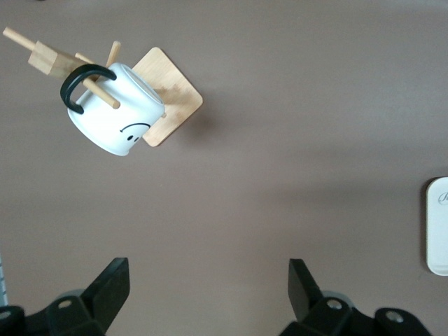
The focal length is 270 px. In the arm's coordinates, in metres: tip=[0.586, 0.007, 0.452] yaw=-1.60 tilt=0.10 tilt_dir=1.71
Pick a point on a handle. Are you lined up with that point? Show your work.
Handle: at (86, 70)
Going straight down, the gripper lands at: (241, 177)
Offset right in the image ~ -0.153 m
Offset up in the image ~ 0.162 m
Image right, in the arm's axes = (cos(yaw), sin(yaw)) = (cos(-1.60), sin(-1.60)) = (-0.029, -1.000)
Image up, in the arm's axes = (-sin(yaw), cos(yaw)) = (1.000, -0.029)
Move = offset right * image right + offset up * image up = -0.153 * (-0.029, -1.000) + 0.162 * (1.000, -0.029) = (0.166, 0.148) m
Goal = tip + move = (0.586, 0.007) + (0.166, 0.148) = (0.752, 0.155) m
Length of the move = sqrt(0.166**2 + 0.148**2) = 0.222 m
Lined up (within 0.02 m)? 0.222 >= 0.02, so no
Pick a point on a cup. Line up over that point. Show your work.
Cup: at (115, 129)
Going straight down, the gripper lands at: (241, 177)
Offset right in the image ~ -0.138 m
Offset up in the image ~ 0.097 m
Image right, in the arm's axes = (cos(yaw), sin(yaw)) = (cos(-1.60), sin(-1.60)) = (-0.029, -1.000)
Image up, in the arm's axes = (-sin(yaw), cos(yaw)) = (1.000, -0.029)
Move = offset right * image right + offset up * image up = -0.138 * (-0.029, -1.000) + 0.097 * (1.000, -0.029) = (0.101, 0.135) m
Goal = tip + move = (0.586, 0.007) + (0.101, 0.135) = (0.687, 0.142) m
Length of the move = sqrt(0.101**2 + 0.135**2) = 0.169 m
Already lined up (within 0.02 m)? 0.169 >= 0.02, so no
